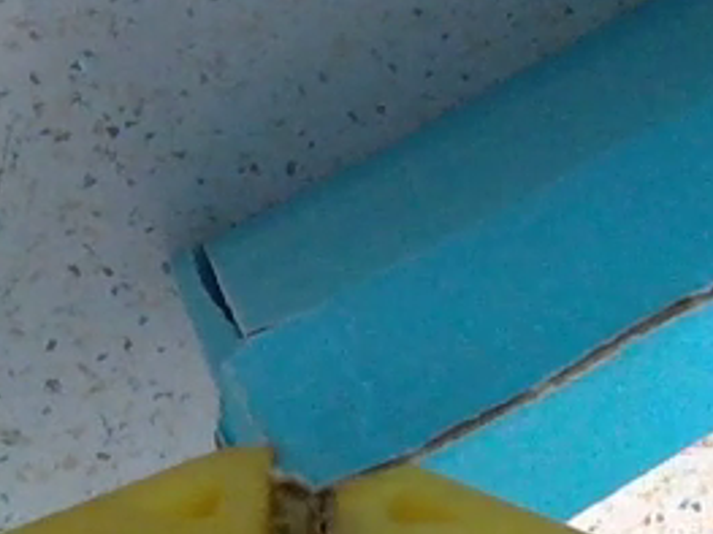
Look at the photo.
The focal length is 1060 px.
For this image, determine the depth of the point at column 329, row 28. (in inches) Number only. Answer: 9.1
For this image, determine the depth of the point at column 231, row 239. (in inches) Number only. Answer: 8.7
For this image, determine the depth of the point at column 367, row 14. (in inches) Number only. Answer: 9.1
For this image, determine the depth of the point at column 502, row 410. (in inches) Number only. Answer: 4.1
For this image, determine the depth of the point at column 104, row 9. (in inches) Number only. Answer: 8.6
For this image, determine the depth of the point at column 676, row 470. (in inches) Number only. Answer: 10.8
